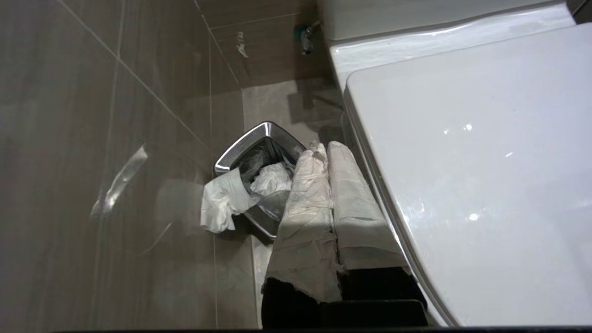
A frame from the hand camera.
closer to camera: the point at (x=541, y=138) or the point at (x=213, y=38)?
point at (x=541, y=138)

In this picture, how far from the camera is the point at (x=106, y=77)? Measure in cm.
36.8

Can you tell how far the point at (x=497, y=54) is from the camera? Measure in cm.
45.1

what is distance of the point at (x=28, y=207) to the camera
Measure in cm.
24.4

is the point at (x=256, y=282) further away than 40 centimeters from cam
yes

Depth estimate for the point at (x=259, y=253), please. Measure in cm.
93.3

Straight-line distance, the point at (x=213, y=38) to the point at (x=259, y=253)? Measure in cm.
64.5

